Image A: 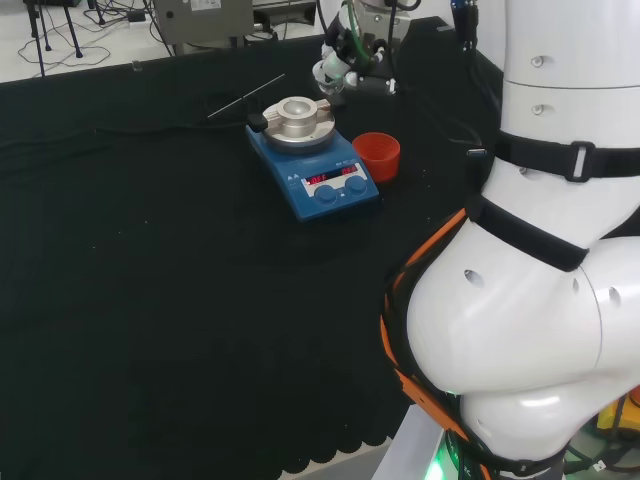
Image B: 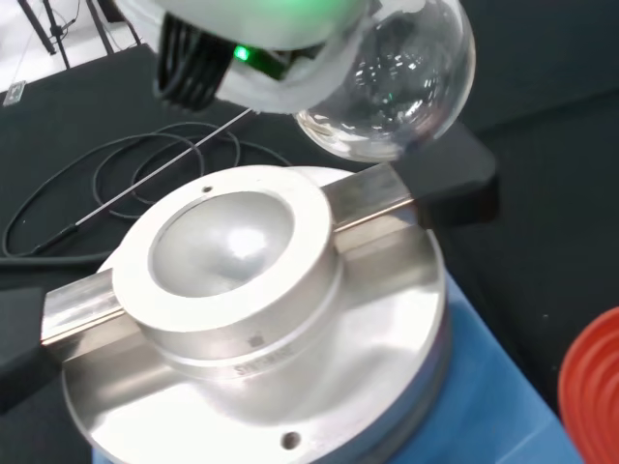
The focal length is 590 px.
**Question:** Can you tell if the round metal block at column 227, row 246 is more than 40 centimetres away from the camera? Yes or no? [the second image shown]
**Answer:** no

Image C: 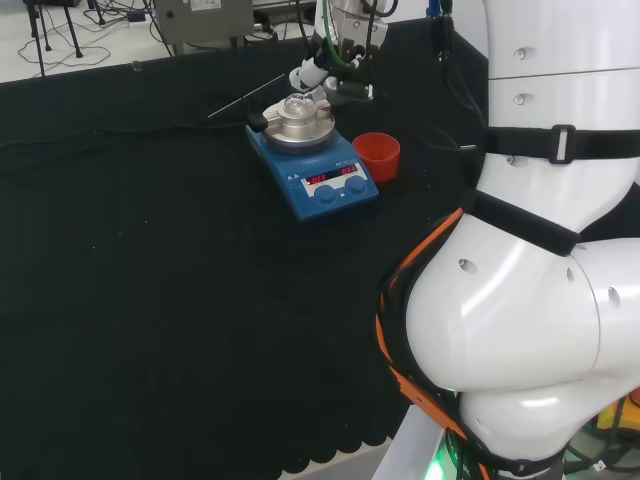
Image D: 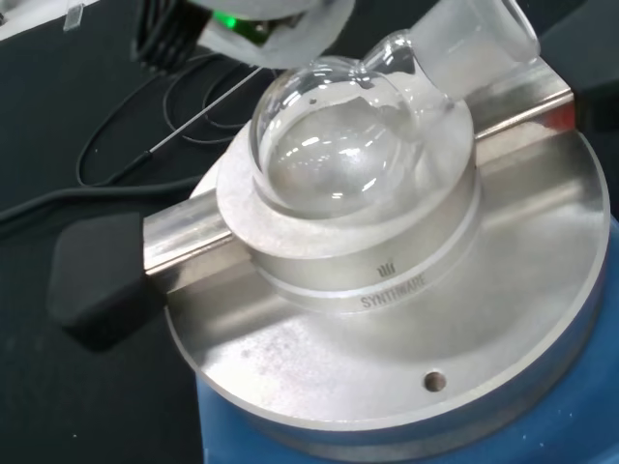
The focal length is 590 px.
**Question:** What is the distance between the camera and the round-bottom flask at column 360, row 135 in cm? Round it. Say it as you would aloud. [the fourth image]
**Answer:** seventeen centimetres

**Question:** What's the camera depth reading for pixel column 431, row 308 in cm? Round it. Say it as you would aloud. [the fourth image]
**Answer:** sixteen centimetres

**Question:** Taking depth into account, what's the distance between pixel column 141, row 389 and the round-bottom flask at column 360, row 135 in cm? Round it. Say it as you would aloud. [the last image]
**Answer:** twenty centimetres

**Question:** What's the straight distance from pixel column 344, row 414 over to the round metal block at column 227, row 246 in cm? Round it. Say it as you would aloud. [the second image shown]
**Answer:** seven centimetres

